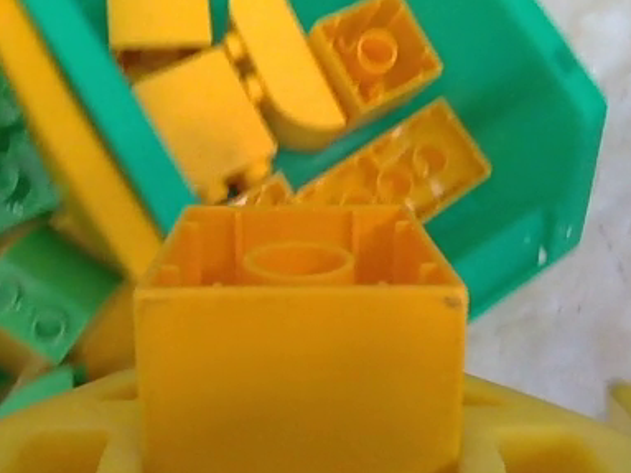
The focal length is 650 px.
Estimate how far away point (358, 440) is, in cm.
6.6
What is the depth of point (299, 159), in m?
0.235
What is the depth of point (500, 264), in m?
0.204
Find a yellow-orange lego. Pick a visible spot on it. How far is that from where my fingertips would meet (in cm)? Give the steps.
Where the fingertips would meet: pixel (301, 400), depth ≈ 9.4 cm
Yellow-orange lego: pixel (374, 51), depth ≈ 21.3 cm
Ahead = object depth − fingertip depth = 21.3 − 9.4 = 11.9 cm
Right of the fingertips ≈ 2.5 cm
Down from the fingertips ≈ -7.1 cm
Straight-line distance = √(ahead² + right² + down²) = √(11.9² + 2.5² + (-7.1)²) = 14.1 cm
